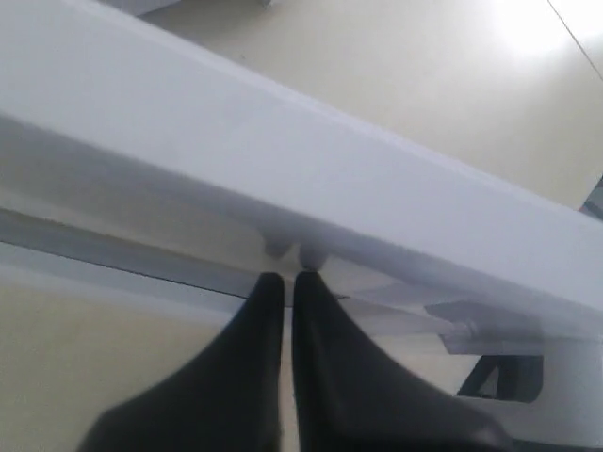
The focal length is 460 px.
Input: Which is farther from the spot the photo was taken from, point [328, 376] or point [263, 18]? Use a full sentence.
Output: Looking at point [328, 376] and point [263, 18], the one further back is point [263, 18].
Input: What's the distance from my viewpoint to point [40, 430] (millimeters)? Roughly is fine. Use a full sentence.
Output: Point [40, 430] has a depth from the camera of 272mm.
Input: Range to point [101, 395] (millimeters)? Roughly is fine. Use a full sentence.
Output: From the lens, point [101, 395] is about 289mm away.
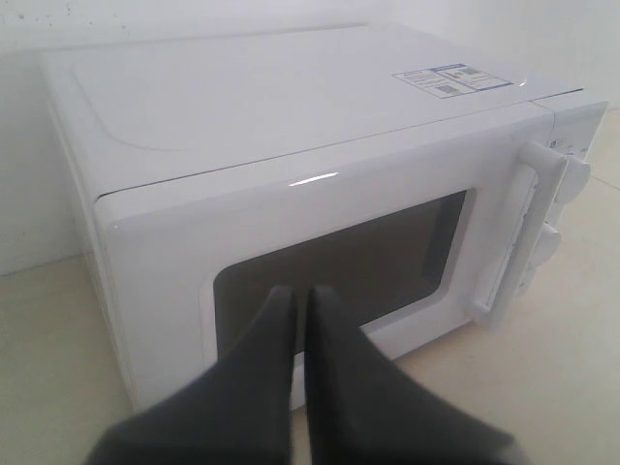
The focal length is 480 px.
Input: Which is farther from the spot the photo was taken from, point [482, 321] or point [323, 305]? Use a full sentence.
Output: Looking at point [482, 321] and point [323, 305], the one further back is point [482, 321].
Input: What's the distance from my viewpoint to point [155, 110] (millimeters)? Roughly is fine. Use a full sentence.
Output: Point [155, 110] has a depth from the camera of 355mm.
Input: Range to point [553, 224] (millimeters)? Roughly is fine. Use a full sentence.
Output: From the lens, point [553, 224] is about 440mm away.
